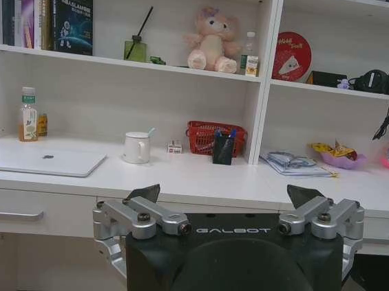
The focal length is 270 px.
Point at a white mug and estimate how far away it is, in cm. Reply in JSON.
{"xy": [137, 147], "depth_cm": 90.3}
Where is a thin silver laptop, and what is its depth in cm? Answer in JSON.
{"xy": [50, 162], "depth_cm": 79.3}
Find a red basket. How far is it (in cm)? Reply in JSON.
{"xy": [201, 138], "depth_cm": 111.1}
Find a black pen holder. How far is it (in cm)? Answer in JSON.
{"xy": [222, 149], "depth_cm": 102.2}
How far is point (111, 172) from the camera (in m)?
0.814
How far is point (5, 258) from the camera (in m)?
1.190
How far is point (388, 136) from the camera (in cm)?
133.5
